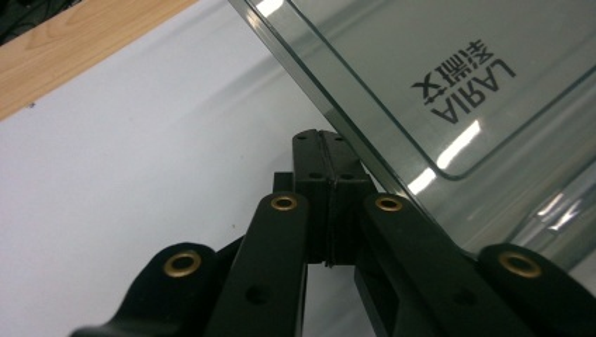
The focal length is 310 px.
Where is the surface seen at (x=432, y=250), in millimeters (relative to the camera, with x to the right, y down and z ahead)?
(28, 17, 61)

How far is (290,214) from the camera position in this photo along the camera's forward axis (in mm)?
75

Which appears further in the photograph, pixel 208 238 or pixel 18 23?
pixel 18 23

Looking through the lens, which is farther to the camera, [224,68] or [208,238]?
[224,68]

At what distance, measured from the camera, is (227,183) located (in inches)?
4.58

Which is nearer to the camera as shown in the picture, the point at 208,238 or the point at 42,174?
the point at 208,238

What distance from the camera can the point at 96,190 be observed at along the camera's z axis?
123 millimetres

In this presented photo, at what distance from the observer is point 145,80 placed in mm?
146

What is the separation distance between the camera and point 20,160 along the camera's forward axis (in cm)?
13.6

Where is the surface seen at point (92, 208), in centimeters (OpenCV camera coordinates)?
(-8.1, 1.6, 12.0)

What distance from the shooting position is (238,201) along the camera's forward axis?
11.3 centimetres

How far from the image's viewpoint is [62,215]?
12.0 centimetres

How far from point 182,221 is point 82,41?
0.544 feet

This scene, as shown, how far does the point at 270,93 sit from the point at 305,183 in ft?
0.20

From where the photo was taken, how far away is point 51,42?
7.92 inches

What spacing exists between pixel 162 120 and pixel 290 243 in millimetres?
98

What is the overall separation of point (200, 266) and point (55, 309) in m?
0.08
